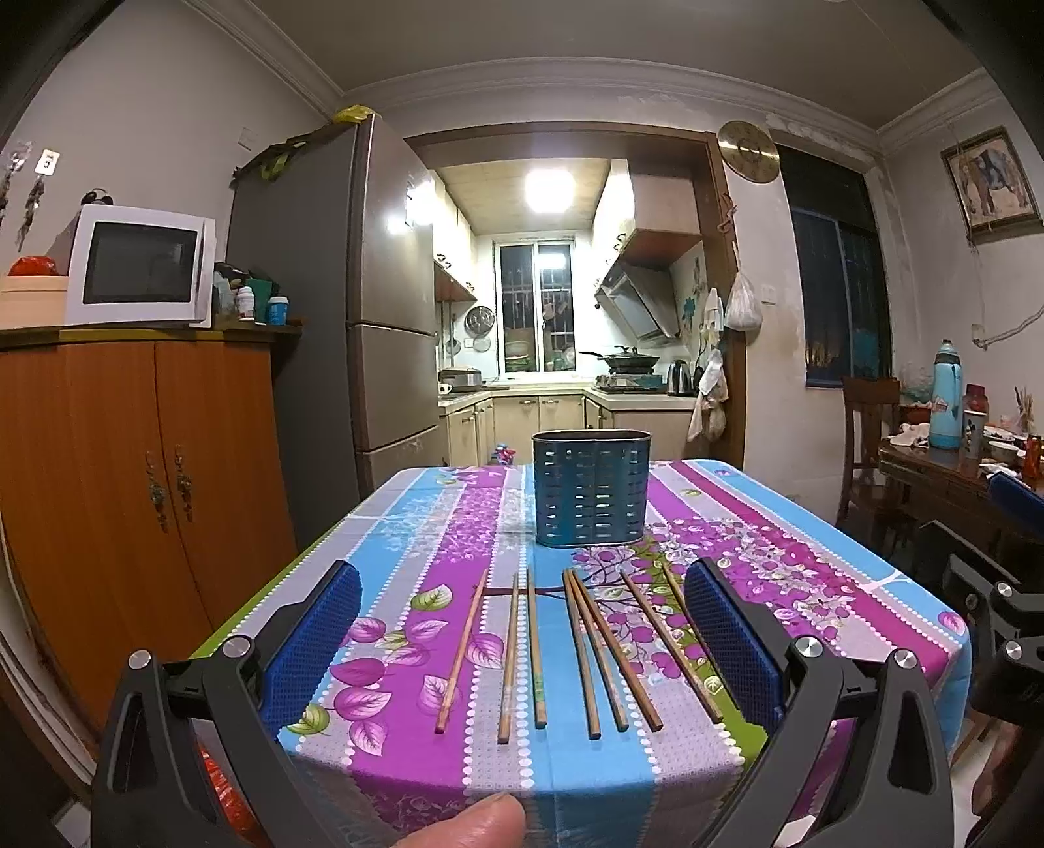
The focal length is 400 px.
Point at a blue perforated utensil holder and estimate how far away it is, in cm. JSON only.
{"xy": [588, 475], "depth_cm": 48.3}
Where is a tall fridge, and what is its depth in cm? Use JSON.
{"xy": [331, 227], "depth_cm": 94.1}
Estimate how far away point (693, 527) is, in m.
0.534
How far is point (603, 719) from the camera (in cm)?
22.5
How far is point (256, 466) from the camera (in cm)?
87.7
